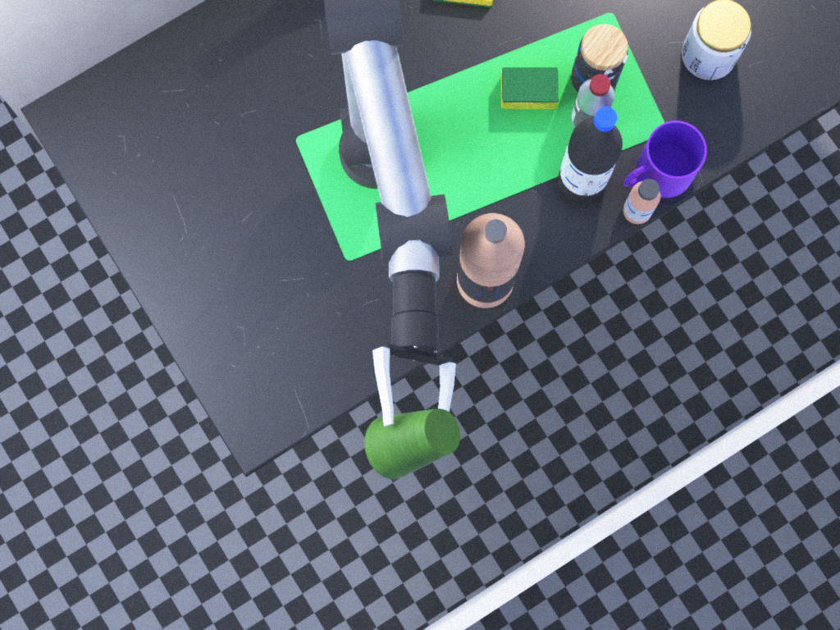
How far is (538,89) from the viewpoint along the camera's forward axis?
2363 mm

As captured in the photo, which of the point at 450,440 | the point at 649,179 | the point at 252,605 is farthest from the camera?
the point at 252,605

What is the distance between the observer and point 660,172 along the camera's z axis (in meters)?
2.266

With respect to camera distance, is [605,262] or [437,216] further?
[605,262]

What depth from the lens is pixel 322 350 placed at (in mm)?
2322

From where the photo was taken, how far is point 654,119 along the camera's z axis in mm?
2393

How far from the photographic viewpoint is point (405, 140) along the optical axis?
2015 mm

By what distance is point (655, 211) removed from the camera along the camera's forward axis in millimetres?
2366

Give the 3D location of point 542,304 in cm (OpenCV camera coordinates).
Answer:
(25.5, -2.1, 316.6)

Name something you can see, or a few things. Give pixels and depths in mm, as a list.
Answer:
- jar (716,39): 2284 mm
- bottle (591,157): 2166 mm

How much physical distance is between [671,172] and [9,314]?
58.59 inches

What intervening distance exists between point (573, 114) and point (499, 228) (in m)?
0.390

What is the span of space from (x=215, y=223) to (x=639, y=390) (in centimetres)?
113.0

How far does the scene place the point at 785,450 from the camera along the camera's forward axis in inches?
122.40

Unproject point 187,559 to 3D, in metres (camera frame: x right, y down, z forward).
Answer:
(-0.468, 0.493, 3.062)

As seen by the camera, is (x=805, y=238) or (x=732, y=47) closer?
(x=732, y=47)

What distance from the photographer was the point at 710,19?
229.1cm

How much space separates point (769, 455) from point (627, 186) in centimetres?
99.9
